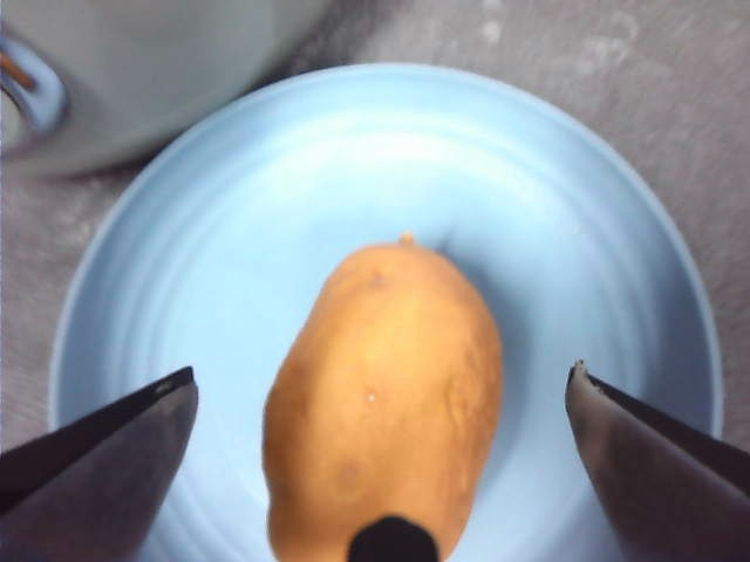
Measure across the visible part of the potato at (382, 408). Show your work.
True size ≈ 7.1 cm
Edge pixels: (382, 244), (382, 518)
Size in pixels = 518 − 244 = 274 px
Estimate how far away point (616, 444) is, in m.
0.110
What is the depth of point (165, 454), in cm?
11.3
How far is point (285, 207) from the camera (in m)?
0.199
